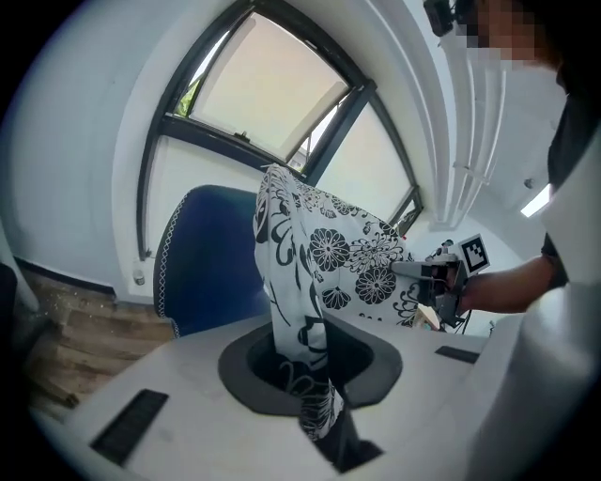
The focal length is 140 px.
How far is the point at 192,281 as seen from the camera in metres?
0.242

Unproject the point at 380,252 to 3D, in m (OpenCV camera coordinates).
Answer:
(0.146, 0.022, 0.241)

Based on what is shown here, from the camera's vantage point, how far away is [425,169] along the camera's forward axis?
115.1cm

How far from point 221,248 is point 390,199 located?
1.926 metres

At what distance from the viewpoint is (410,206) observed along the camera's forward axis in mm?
1992

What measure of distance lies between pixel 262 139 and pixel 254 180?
1.171ft

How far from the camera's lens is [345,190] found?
118.7cm

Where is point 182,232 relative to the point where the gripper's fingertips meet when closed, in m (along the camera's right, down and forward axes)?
(-0.219, -0.067, 0.099)

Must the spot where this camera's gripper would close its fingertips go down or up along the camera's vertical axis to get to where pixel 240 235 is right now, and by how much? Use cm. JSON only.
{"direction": "up", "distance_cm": 6.6}

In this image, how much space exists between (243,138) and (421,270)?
1.134m

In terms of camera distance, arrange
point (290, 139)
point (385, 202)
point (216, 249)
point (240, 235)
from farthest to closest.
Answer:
1. point (385, 202)
2. point (290, 139)
3. point (240, 235)
4. point (216, 249)

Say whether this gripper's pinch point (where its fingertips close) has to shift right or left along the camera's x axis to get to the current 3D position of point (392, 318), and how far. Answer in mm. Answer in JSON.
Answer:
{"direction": "right", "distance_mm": 160}

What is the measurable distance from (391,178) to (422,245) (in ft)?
7.311

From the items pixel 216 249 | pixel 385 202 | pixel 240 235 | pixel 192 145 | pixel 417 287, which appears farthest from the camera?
pixel 385 202

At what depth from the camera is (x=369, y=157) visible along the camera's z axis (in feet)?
3.466

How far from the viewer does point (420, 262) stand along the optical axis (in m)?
0.211

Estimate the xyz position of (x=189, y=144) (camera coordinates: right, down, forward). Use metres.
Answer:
(-0.550, -0.471, 0.506)

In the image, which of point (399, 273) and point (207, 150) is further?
point (207, 150)

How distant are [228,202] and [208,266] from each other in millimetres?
147

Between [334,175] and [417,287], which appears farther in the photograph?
[334,175]

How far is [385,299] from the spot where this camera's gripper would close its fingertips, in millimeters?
194

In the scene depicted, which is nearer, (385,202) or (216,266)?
(216,266)

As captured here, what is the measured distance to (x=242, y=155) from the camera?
64.0 centimetres

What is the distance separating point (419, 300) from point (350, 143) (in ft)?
3.580

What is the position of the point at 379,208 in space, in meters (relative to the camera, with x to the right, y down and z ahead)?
(0.974, -0.403, 1.617)

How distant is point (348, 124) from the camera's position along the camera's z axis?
72.9 cm

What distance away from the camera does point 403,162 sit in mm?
1236
